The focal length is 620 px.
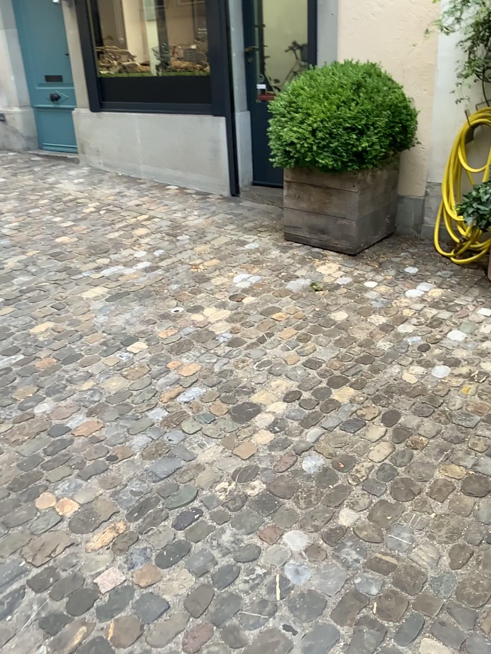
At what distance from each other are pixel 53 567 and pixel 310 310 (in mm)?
1967

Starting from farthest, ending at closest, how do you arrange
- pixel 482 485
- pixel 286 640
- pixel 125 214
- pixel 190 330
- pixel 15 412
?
1. pixel 125 214
2. pixel 190 330
3. pixel 15 412
4. pixel 482 485
5. pixel 286 640

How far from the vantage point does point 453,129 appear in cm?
406

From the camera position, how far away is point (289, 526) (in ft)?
6.50

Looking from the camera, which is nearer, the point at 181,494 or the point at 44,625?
the point at 44,625

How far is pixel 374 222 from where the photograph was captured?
13.7ft

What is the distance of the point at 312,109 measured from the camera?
12.2ft

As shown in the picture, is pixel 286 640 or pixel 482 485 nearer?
pixel 286 640

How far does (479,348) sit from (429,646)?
169 centimetres

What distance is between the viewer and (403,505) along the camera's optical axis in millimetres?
2044

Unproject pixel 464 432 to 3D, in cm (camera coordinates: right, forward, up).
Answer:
(85, 238, -41)

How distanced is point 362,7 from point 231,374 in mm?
2867

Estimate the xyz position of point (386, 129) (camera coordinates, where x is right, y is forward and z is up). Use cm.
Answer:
(84, 371, 119)

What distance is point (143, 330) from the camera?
3.21m

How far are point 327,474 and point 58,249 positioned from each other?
9.38 feet

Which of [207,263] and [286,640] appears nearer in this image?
[286,640]

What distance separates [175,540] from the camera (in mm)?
1942

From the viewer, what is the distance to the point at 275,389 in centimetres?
270

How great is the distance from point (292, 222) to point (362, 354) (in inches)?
65.6

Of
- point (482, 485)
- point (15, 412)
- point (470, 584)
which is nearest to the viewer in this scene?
point (470, 584)

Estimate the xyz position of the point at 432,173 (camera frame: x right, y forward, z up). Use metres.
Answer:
(1.28, 4.21, 1.05)

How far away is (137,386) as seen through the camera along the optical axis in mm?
2743

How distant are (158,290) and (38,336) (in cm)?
78
